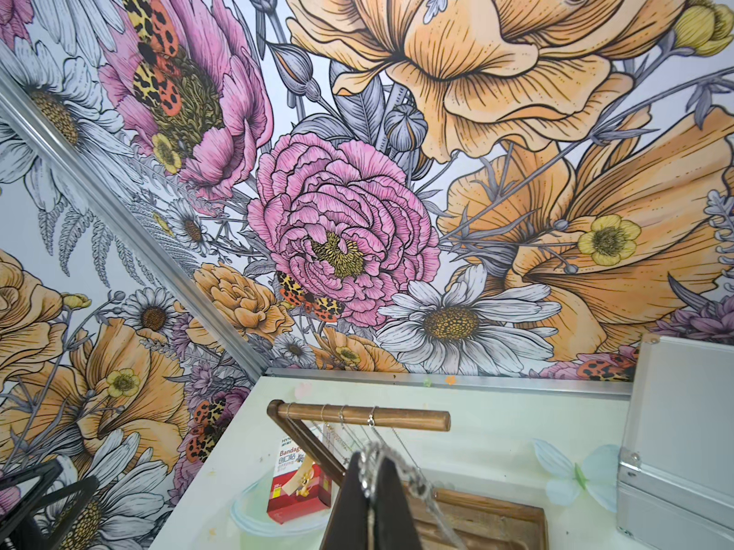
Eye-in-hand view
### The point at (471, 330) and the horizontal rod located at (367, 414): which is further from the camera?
The point at (471, 330) is the farther one.

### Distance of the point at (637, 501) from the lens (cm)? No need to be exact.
29cm from the camera.

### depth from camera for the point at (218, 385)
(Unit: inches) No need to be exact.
33in or so.

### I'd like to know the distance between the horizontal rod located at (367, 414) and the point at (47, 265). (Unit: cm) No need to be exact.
Best guess: 69cm.

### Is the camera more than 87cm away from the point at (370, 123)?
No.

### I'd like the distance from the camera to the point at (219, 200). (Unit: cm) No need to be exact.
Roughly 57cm.

